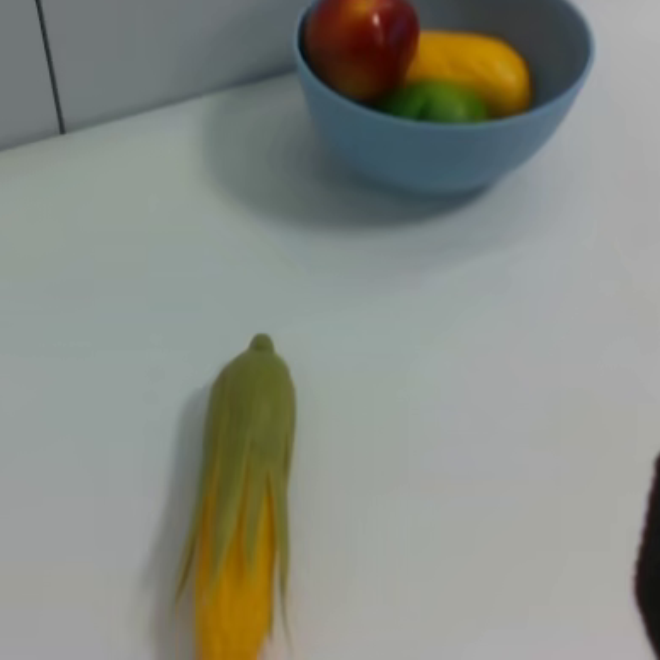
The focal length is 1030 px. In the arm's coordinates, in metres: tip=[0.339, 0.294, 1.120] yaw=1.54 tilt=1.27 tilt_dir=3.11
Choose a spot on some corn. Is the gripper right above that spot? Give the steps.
Corn: pixel (238, 540)
Going straight down, the gripper lands: below the image
Gap right in the image ≈ 0.008 m
Gap up in the image ≈ 0.218 m
Image right, in the arm's axes = (cos(yaw), sin(yaw)) = (cos(1.54), sin(1.54)) = (0.031, 1.000)
Image up, in the arm's axes = (-sin(yaw), cos(yaw)) = (-1.000, 0.031)
Move = gap right × image right + gap up × image up = 0.008 × (0.031, 1.000) + 0.218 × (-1.000, 0.031) = (-0.218, 0.015) m
Goal = tip + move = (0.339, 0.294) + (-0.218, 0.015) = (0.121, 0.309) m
Distance to move = √((-0.218)² + 0.015²) = 0.219 m
Lined up (within 0.02 m)? 0.219 ≥ 0.02, so no
